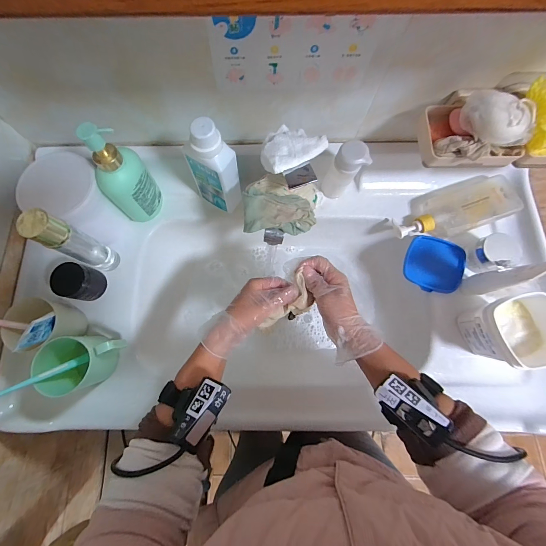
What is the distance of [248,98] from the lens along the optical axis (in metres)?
0.41

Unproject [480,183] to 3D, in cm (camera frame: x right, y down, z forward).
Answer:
(37.1, -16.6, 54.0)

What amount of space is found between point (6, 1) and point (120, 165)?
0.24 metres

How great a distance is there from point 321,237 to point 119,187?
0.41 meters

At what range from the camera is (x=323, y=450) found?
0.41m

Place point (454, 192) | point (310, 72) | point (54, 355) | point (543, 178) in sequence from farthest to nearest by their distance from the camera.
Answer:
1. point (543, 178)
2. point (454, 192)
3. point (54, 355)
4. point (310, 72)

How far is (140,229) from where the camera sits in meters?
0.52

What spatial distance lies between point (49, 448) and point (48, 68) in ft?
2.27

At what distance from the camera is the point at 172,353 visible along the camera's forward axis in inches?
23.25

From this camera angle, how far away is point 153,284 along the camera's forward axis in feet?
1.77

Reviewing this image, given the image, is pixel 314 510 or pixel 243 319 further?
pixel 243 319

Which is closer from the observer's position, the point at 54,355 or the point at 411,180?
the point at 54,355

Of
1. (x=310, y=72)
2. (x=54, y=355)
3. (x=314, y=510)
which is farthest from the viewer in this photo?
(x=54, y=355)

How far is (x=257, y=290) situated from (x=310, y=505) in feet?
0.76

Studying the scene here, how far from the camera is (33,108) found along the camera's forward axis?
41.7 cm

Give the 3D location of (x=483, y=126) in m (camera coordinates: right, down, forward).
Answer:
(0.268, -0.191, 0.378)

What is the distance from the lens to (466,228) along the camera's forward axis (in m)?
0.53

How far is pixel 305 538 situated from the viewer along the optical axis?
0.21 m

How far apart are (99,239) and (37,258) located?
123 millimetres

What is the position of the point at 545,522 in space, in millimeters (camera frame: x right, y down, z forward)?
(214, 195, 263)

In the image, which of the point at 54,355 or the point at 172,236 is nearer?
the point at 54,355

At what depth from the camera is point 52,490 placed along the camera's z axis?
0.58 m

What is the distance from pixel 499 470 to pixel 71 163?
633 millimetres
